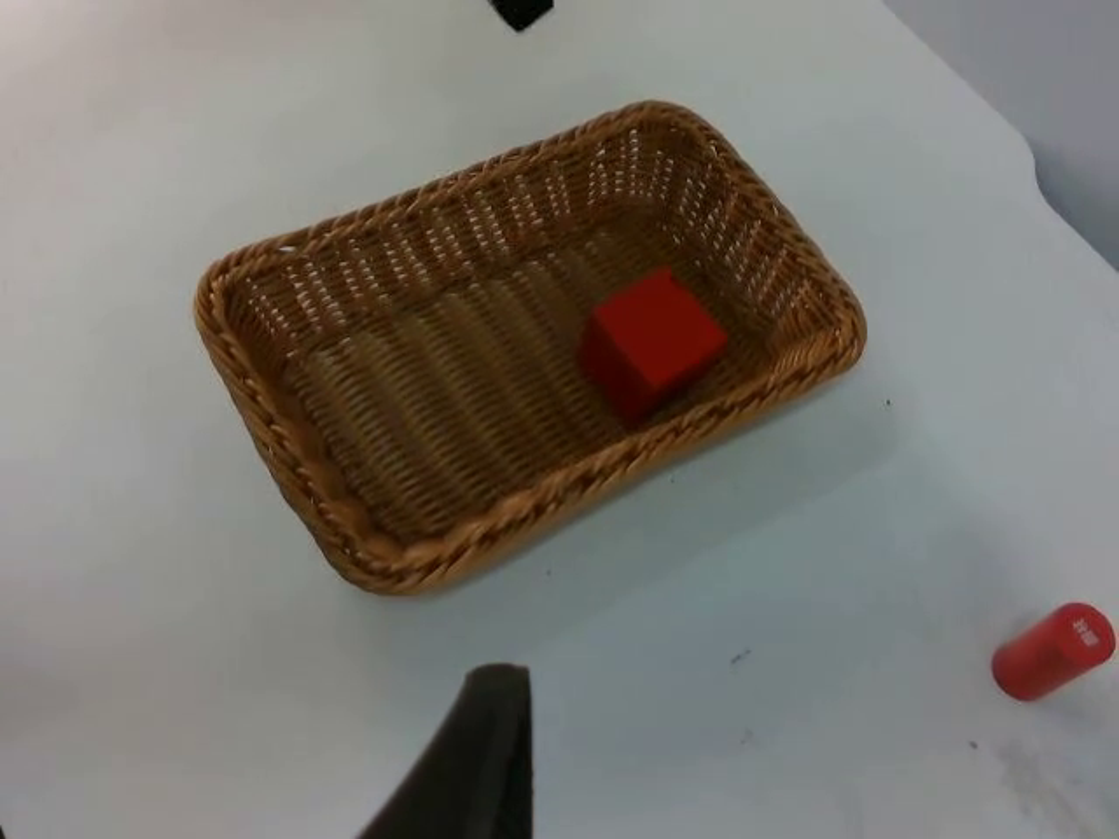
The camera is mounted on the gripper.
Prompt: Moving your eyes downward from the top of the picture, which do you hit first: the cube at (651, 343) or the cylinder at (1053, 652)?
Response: the cube

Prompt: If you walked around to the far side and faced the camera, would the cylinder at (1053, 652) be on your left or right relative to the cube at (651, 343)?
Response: left

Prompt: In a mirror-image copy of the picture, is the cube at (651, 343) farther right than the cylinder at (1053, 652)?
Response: yes

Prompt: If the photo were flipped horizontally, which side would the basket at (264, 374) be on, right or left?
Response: right

